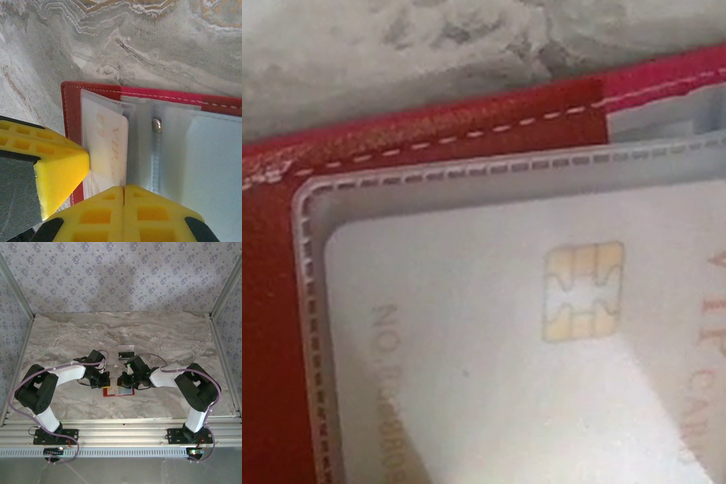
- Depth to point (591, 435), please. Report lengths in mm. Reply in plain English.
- The camera is 95 mm from point (591, 435).
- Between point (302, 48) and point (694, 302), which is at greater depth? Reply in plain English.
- My answer is point (694, 302).
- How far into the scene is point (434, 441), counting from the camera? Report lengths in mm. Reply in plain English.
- Looks like 88 mm.
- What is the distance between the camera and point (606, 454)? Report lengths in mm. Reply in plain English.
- It's roughly 97 mm from the lens.
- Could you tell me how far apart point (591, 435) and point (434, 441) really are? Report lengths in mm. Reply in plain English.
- Around 19 mm.
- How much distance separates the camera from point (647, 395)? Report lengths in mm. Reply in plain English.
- The camera is 95 mm from point (647, 395).
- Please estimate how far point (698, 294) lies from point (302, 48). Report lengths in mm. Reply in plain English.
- About 51 mm apart.
